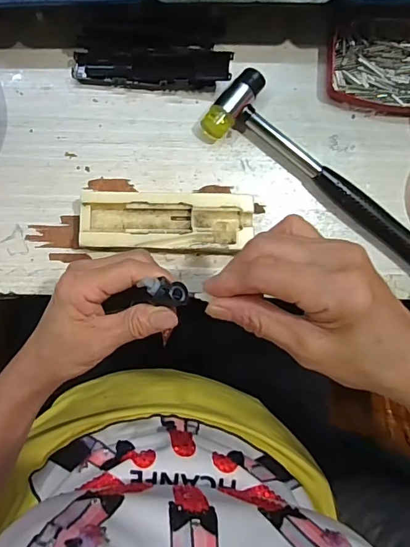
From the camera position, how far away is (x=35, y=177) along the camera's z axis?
0.342 metres

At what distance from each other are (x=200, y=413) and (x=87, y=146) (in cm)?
24.5

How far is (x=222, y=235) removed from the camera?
359 mm

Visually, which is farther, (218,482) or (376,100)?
(376,100)

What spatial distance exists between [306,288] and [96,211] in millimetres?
190

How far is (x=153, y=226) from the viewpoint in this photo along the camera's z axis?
352mm

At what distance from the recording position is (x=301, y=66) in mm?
388

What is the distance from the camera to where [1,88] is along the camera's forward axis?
0.333 meters

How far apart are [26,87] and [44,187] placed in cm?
8.9

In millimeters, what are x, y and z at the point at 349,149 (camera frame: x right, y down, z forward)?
(118, -110, 396)

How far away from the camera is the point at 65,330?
0.260 metres

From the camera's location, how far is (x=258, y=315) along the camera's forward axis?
239 millimetres

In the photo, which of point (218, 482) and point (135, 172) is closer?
point (218, 482)

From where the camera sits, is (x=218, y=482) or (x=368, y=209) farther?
(x=368, y=209)

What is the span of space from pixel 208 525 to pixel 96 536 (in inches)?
2.35

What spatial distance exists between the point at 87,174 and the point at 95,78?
0.082 m

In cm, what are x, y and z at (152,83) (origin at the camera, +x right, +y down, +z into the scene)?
(-4.6, -16.1, 35.1)

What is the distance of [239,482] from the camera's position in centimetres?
32.3

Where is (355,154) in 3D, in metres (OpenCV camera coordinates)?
(0.124, -0.106, 0.397)

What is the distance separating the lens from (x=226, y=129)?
1.173 feet

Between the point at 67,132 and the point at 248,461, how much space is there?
292mm
